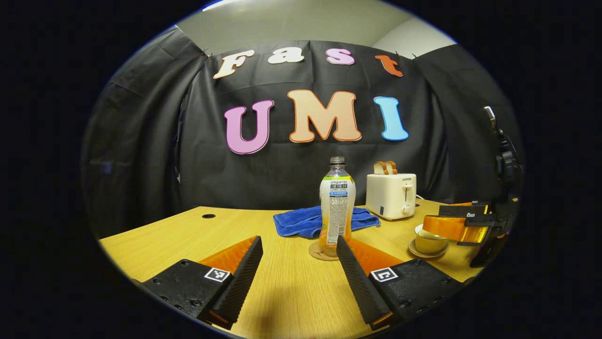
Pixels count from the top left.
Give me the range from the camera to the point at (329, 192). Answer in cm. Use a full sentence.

In camera coordinates, the point at (329, 192) has a depth of 23.1 cm.

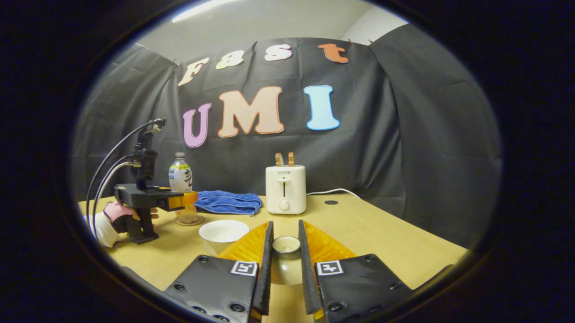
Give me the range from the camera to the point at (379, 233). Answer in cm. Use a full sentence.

In camera coordinates, the point at (379, 233) has a depth of 25.5 cm.

